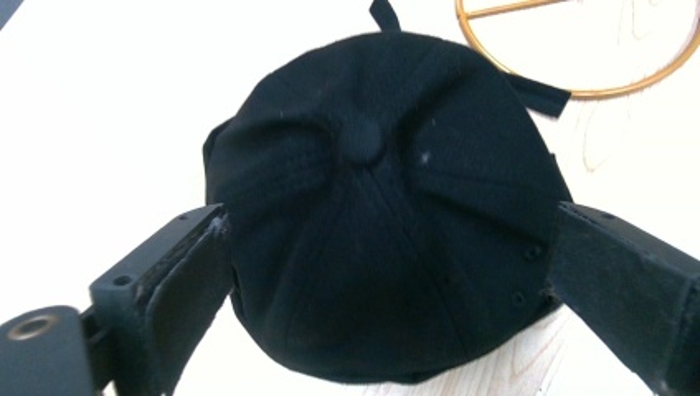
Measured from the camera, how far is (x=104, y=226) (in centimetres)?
25.1

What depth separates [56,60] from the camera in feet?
0.956

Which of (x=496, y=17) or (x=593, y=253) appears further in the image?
(x=496, y=17)

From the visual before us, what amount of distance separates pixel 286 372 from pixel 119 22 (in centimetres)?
30.0

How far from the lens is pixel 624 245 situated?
0.072 metres

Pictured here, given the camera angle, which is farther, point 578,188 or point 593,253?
point 578,188

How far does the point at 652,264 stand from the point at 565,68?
0.202 meters

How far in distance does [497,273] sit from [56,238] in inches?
11.47

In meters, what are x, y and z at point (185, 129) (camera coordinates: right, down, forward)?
(-0.119, -0.050, 0.258)

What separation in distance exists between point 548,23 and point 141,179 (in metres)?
0.299

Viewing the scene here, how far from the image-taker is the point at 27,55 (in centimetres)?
29.8

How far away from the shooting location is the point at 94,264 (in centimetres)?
24.6

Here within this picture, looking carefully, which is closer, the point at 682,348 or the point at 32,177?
the point at 682,348

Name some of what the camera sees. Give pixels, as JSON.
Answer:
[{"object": "black cap", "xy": [380, 216]}]

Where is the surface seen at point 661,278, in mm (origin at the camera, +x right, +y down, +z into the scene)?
(57, 15, 65)

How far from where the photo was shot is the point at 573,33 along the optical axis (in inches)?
9.05

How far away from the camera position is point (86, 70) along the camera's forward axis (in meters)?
0.285

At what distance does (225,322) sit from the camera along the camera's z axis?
8.83 inches
